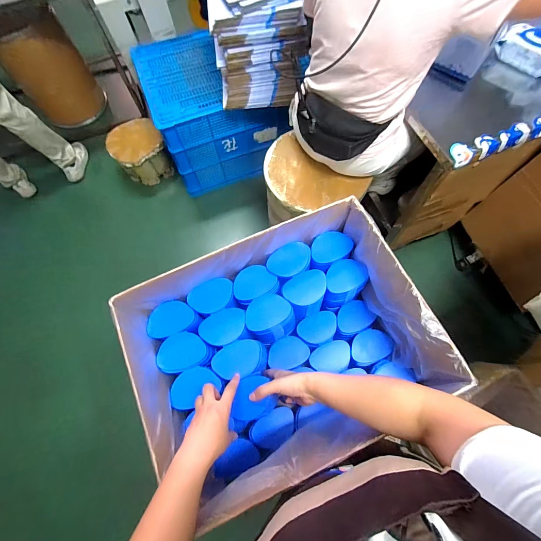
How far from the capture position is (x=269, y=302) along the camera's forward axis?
600 mm

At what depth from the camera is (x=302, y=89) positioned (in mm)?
900

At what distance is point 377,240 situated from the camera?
0.528 meters

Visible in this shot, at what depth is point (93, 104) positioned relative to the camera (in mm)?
1932

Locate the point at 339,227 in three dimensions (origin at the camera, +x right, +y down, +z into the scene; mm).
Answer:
(151, -92, 634)

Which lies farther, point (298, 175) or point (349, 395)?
point (298, 175)

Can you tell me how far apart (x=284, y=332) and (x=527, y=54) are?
1170 mm

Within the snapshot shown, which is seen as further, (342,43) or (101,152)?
(101,152)

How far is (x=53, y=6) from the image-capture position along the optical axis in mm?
1550

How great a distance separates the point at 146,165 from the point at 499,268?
6.042 ft

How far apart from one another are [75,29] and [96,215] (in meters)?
0.975

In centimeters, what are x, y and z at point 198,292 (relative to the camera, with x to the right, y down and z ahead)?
(-14.8, 4.8, 61.6)

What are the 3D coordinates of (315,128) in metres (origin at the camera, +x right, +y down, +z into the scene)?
(0.143, -0.434, 0.911)

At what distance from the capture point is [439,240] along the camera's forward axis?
5.082ft

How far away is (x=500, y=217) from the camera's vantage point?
124.8 centimetres

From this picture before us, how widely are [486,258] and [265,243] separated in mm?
1304

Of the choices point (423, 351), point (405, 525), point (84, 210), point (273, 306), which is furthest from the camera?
point (84, 210)

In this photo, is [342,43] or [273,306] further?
[342,43]

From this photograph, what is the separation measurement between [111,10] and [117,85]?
669mm

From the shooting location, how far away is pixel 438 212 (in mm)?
1202

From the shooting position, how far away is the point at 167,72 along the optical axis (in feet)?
4.626

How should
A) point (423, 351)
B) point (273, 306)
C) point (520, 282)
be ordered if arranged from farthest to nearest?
point (520, 282) > point (273, 306) > point (423, 351)

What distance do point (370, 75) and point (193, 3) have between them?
1482mm
